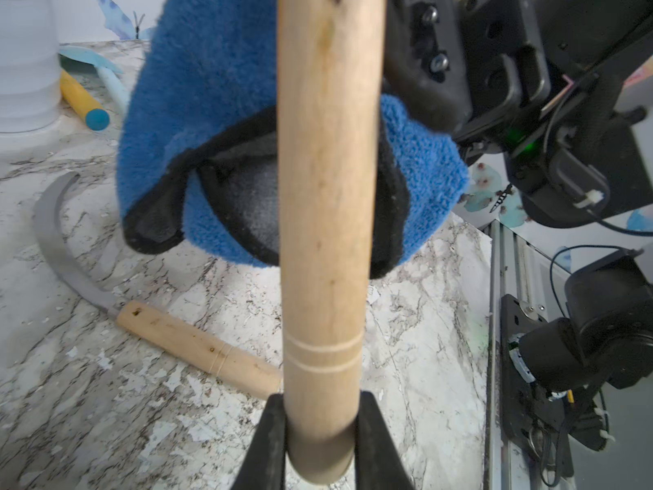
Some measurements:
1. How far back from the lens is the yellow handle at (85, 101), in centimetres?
Its depth is about 28.7 cm.
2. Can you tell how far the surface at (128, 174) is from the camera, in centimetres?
Estimated at 10.7 cm.
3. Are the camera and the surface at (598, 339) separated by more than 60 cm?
no
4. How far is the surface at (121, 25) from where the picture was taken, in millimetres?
It's about 454 mm away.
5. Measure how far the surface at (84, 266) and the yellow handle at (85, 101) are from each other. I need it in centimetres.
Roughly 19.0 cm.
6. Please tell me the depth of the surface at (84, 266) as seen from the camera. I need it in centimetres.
The surface at (84, 266) sits about 21.4 cm away.
